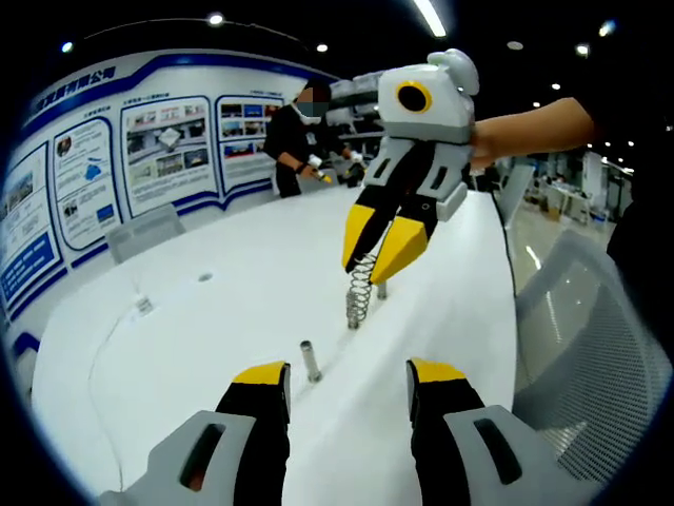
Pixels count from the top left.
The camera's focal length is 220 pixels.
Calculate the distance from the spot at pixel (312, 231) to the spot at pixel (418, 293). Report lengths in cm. 42.2
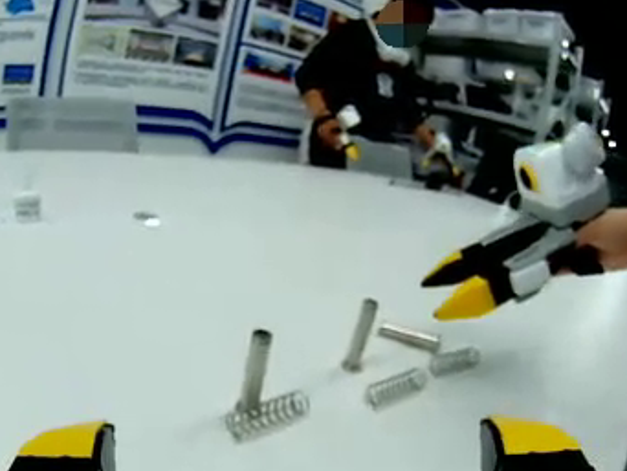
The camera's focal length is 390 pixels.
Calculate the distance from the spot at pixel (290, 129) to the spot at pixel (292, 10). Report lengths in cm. 84.3
